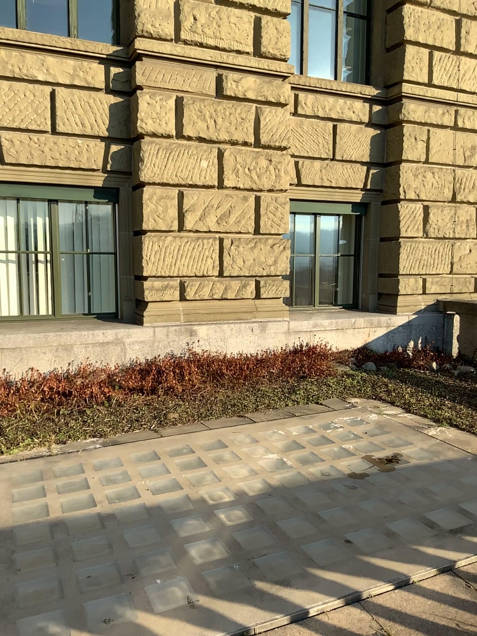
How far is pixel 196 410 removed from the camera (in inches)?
184

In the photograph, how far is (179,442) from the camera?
388cm

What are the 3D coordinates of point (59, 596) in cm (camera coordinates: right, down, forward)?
(-72, 115, 213)

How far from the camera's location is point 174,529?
2.63m

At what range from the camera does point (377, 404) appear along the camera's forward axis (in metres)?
4.75

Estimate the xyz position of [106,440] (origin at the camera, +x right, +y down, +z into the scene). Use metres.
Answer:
(-0.98, 0.97, 3.96)

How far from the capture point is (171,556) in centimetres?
239

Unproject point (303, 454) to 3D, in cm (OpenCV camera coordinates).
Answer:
(44, 97, 355)

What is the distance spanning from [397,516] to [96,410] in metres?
2.75

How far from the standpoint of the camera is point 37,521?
2742mm

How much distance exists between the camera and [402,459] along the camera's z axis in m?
3.47

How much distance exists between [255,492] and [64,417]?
2.05 metres

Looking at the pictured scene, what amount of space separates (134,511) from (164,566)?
0.56 metres

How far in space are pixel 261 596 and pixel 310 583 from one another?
22cm

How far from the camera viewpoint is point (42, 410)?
4445mm

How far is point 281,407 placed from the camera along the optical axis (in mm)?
4727

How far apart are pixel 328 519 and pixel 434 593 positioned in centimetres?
65
